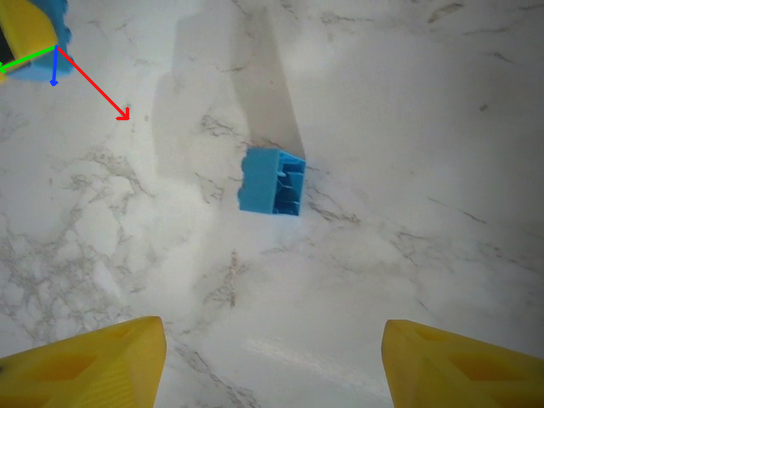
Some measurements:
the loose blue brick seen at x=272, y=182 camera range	15.9cm
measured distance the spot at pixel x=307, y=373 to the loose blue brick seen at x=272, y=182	10.5cm
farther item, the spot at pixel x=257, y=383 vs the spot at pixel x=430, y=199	The spot at pixel x=257, y=383
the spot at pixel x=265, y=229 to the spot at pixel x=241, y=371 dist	8.6cm
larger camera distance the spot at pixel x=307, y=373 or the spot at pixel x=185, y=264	The spot at pixel x=185, y=264
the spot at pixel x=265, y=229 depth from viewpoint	19.6cm
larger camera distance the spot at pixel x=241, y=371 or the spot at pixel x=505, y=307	The spot at pixel x=241, y=371
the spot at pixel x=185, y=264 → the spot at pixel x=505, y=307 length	17.7cm
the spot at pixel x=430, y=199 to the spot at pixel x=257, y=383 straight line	14.0cm
